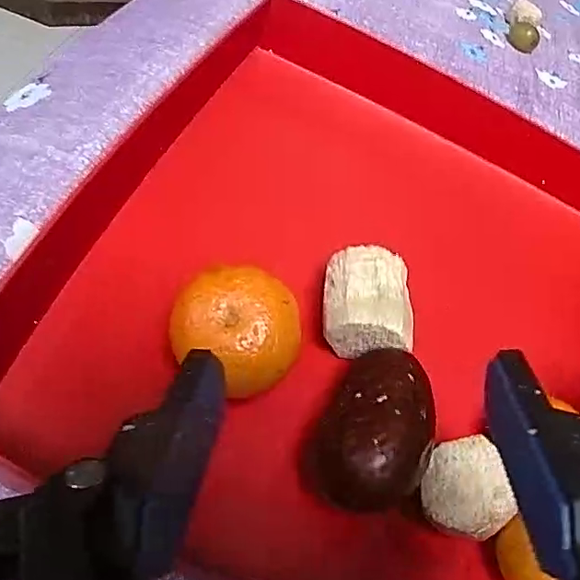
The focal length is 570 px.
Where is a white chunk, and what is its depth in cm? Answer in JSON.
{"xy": [365, 289], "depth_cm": 16.9}
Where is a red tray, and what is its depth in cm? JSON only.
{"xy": [304, 139], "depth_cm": 24.3}
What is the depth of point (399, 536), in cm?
14.4
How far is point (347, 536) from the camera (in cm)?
13.8
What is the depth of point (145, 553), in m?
0.064
